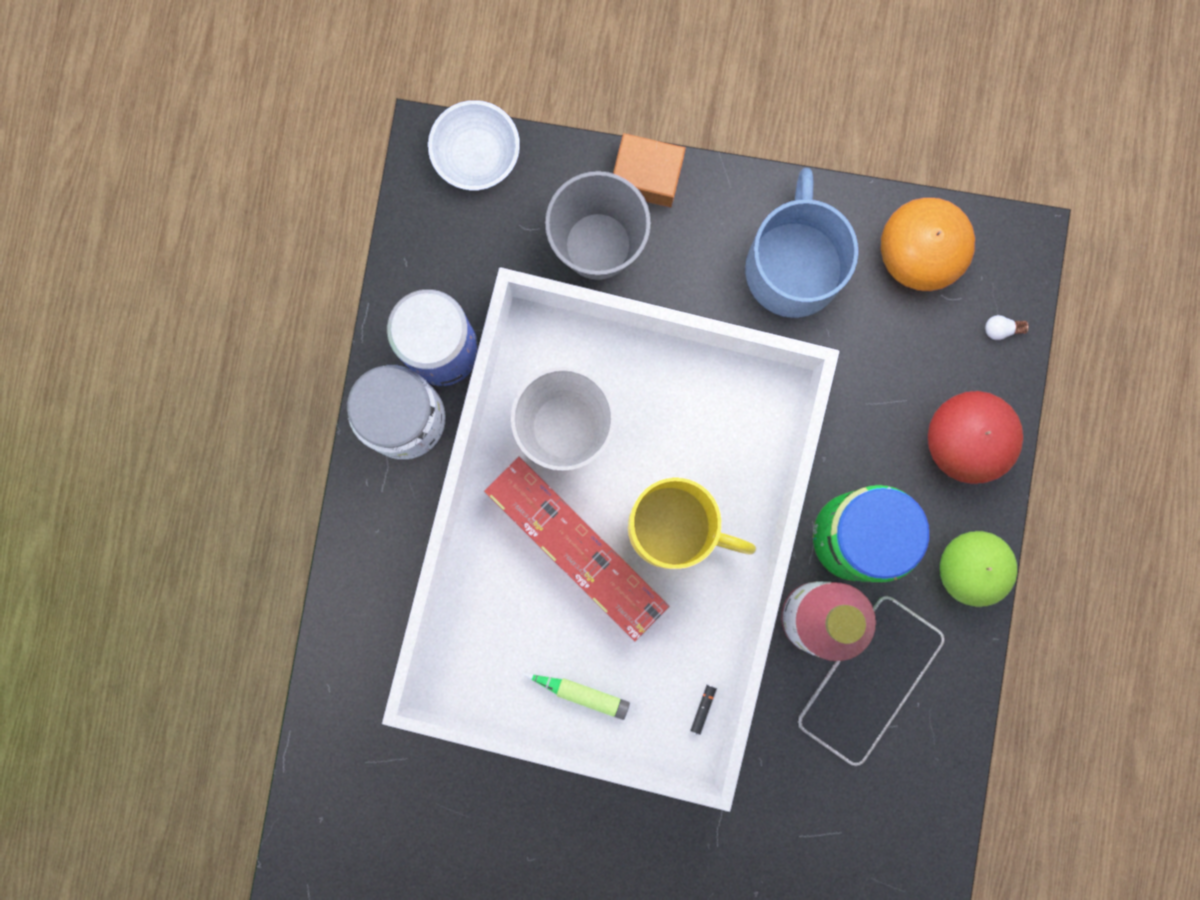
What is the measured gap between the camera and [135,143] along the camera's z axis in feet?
6.931

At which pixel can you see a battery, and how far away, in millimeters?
(703, 709), 1290 millimeters

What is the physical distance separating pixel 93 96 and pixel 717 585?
1.326 m

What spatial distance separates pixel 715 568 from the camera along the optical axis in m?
1.310

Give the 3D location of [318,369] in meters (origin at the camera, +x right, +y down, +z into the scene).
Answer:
(-0.402, -0.115, 2.086)

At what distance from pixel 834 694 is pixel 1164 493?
987 mm

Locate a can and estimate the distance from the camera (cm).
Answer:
(433, 337), 120.7 cm

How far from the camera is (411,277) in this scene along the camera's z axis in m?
1.335

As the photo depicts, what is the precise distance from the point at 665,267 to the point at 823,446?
0.217m

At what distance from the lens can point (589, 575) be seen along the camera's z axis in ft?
4.172

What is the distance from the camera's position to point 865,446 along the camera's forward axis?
1322 millimetres

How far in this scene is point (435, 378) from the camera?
127.2 centimetres

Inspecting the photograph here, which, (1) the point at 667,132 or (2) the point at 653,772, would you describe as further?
(1) the point at 667,132

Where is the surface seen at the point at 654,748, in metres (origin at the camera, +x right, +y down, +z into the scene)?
(0.048, 0.265, 1.298)

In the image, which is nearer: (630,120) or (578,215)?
(578,215)

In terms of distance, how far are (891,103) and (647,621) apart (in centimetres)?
113.5

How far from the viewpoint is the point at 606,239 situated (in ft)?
4.375

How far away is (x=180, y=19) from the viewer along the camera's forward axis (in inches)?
83.76

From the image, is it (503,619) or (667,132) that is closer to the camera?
(503,619)
